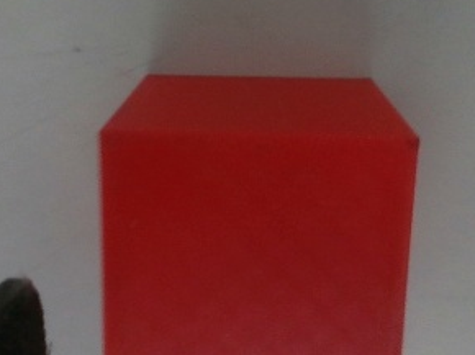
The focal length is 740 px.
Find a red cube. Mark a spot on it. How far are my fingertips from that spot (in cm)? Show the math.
Where the fingertips would meet: pixel (260, 342), depth ≈ 11.9 cm
Red cube: pixel (259, 246), depth ≈ 10.9 cm
Ahead = object depth − fingertip depth = 10.9 − 11.9 = -1.0 cm
Right of the fingertips ≈ -0.1 cm
Down from the fingertips ≈ -1.7 cm
Total distance = √(ahead² + right² + down²) = √((-1.0)² + (-0.1)² + (-1.7)²) = 2.0 cm
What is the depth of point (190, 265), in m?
0.11
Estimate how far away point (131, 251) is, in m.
0.11
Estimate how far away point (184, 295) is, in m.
0.11
